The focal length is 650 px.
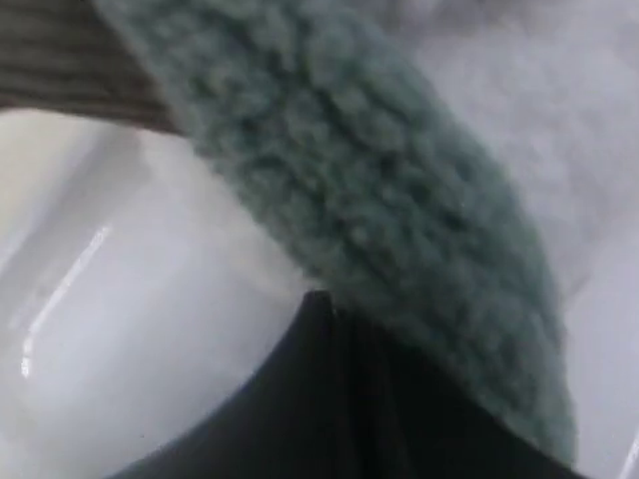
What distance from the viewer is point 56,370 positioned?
0.194 metres

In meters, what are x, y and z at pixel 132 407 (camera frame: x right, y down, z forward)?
(-0.051, 0.046, 0.190)

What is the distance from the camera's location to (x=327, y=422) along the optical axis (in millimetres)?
75

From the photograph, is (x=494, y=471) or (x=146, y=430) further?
(x=146, y=430)

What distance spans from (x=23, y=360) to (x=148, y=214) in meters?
0.053

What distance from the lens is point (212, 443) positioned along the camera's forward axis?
0.070 m

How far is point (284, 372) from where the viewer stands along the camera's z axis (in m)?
0.088

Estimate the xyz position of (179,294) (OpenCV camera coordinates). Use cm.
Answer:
(-4.0, 1.6, 19.4)

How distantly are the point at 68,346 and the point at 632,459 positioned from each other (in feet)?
0.521

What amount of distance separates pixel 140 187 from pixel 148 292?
32 millimetres

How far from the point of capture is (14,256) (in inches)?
7.84

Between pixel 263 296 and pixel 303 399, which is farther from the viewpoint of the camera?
pixel 263 296

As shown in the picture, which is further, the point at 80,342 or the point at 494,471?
the point at 80,342

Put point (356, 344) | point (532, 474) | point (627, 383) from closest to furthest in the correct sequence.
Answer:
point (532, 474) → point (356, 344) → point (627, 383)

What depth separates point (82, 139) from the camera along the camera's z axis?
0.666 ft

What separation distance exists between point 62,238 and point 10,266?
0.053ft

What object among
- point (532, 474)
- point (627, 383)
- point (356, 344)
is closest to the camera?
point (532, 474)

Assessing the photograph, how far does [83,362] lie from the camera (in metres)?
0.194

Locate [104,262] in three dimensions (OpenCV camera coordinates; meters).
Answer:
(-0.063, 0.006, 0.198)

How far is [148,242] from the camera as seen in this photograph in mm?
198

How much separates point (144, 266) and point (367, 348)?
117 millimetres

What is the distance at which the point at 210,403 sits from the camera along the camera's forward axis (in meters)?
0.185

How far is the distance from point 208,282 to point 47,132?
0.068 m
